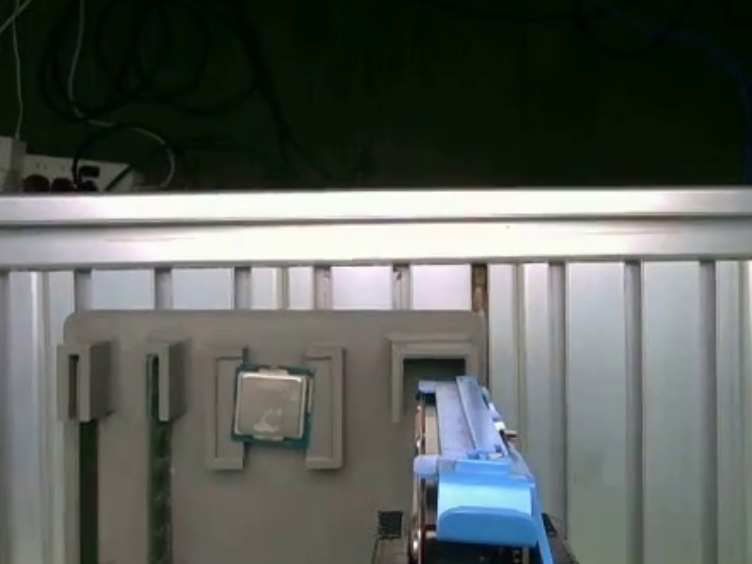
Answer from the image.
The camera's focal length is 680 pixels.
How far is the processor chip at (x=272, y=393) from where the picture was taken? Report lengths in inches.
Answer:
12.6 inches
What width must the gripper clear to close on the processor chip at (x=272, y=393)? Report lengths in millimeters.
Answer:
34 millimeters
